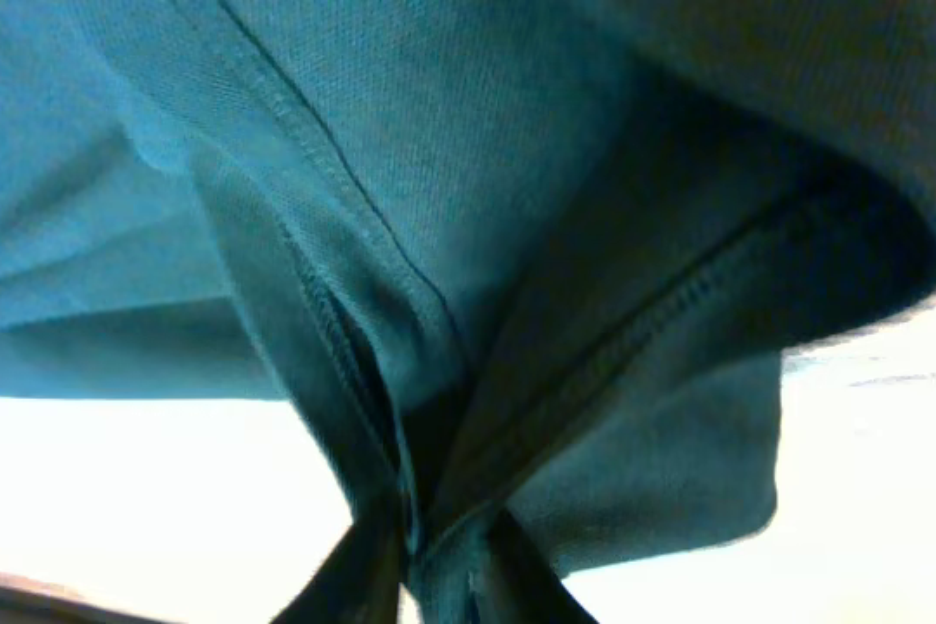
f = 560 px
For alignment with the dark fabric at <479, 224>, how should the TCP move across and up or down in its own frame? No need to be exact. Shift 0.01 m right and 0.04 m up.
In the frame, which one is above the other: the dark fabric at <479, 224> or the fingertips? In the frame, the dark fabric at <479, 224> is above the fingertips.
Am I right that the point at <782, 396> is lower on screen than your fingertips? No.
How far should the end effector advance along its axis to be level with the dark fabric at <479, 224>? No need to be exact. Looks like 0.03 m.
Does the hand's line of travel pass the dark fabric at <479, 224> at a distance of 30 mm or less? No
